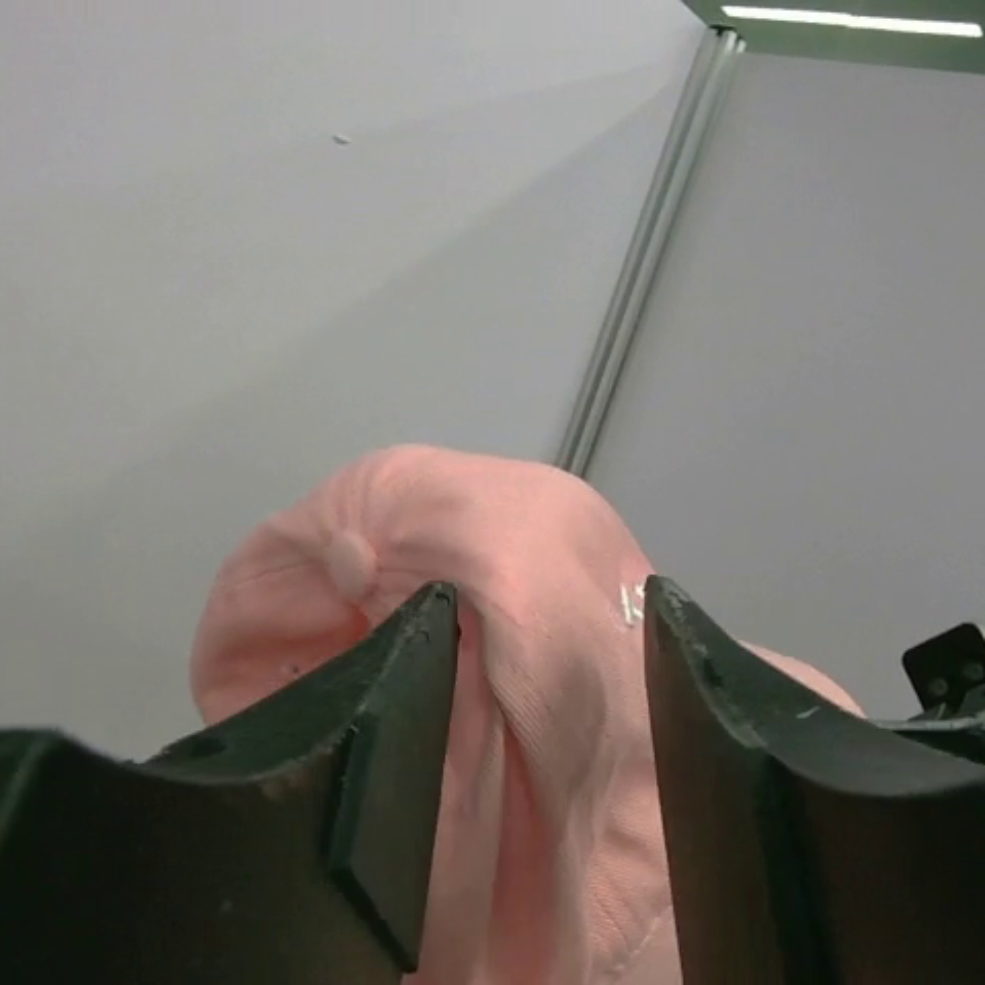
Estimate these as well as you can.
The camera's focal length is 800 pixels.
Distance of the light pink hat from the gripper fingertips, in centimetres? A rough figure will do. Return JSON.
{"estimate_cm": 6}
